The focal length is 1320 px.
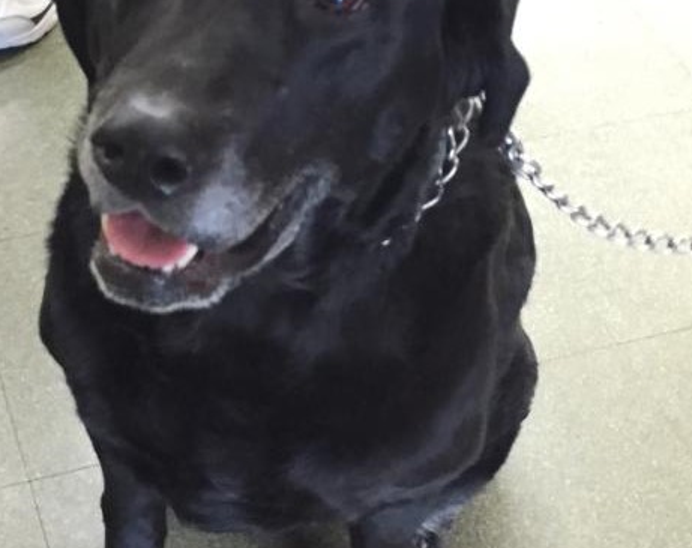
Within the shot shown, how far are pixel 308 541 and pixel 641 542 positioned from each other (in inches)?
17.1

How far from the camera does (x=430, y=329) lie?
4.12ft

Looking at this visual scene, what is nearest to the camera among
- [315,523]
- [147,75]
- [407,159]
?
[147,75]

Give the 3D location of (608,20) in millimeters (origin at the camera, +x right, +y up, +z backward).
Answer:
(490, 476, -2512)

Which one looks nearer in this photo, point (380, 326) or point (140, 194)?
point (140, 194)

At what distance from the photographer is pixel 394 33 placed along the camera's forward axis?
1.06 meters

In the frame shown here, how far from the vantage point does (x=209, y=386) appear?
4.06ft

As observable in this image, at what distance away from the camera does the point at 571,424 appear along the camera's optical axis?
1.88 metres

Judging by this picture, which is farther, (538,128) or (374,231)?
(538,128)

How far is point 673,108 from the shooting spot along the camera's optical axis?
236cm

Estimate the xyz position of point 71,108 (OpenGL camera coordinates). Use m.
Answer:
(-0.46, 0.28, -2.19)

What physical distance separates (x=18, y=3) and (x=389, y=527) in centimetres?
127

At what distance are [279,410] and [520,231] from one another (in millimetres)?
383

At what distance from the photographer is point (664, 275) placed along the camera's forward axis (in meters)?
2.09

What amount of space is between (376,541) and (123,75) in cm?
65

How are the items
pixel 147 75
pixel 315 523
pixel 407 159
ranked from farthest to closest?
pixel 315 523 → pixel 407 159 → pixel 147 75

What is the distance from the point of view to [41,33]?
2293 millimetres

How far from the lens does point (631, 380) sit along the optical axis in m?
1.94

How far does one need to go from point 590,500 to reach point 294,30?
39.0 inches

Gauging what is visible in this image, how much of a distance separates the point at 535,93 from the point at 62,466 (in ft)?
3.61

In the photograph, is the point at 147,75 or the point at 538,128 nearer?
the point at 147,75

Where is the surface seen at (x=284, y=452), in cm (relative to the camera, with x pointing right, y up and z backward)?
(-6, -17, -125)

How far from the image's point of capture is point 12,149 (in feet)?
6.88
